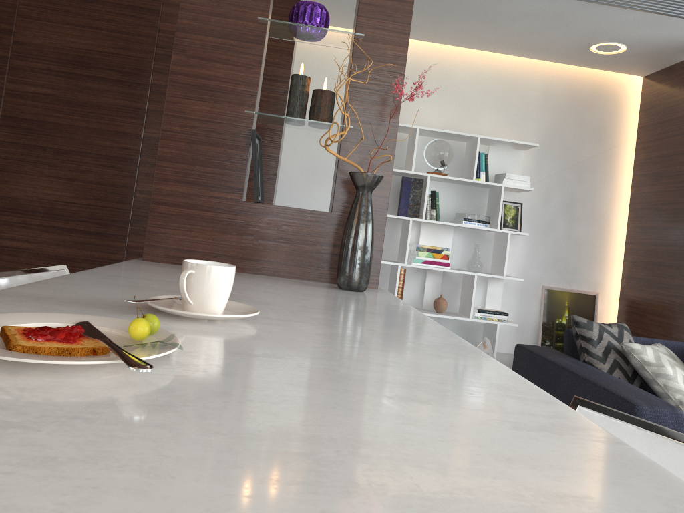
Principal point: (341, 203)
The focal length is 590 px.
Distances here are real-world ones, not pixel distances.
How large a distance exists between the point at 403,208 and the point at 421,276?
0.64 meters

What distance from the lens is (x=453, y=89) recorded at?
4954 millimetres

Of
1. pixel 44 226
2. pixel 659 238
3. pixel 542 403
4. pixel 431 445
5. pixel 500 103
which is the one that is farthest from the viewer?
pixel 500 103

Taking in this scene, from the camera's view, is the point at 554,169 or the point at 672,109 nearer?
the point at 672,109

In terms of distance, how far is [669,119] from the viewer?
4558mm

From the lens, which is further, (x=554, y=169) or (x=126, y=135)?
(x=554, y=169)

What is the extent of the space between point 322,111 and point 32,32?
1955 millimetres

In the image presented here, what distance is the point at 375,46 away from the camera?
1.87 m

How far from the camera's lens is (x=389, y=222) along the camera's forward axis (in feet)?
15.9

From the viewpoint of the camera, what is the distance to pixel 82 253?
117 inches

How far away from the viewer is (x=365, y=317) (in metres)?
1.18

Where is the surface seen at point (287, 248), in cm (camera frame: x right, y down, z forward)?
(-17, 14, 183)

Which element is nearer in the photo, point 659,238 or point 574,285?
point 659,238

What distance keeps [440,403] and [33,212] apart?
113 inches

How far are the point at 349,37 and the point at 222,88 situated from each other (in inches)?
17.0

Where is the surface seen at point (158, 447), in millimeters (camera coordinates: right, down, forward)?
(-126, 168, 406)

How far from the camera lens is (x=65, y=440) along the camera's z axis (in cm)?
40

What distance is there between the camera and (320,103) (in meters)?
1.86

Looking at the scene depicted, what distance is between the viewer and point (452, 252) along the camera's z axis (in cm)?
490

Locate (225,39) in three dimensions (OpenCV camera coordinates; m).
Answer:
(-0.36, -0.51, 1.83)

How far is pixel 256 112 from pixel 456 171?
3359mm

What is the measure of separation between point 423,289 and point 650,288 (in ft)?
5.68

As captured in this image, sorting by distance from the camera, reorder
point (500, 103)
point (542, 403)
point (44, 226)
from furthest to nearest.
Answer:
1. point (500, 103)
2. point (44, 226)
3. point (542, 403)
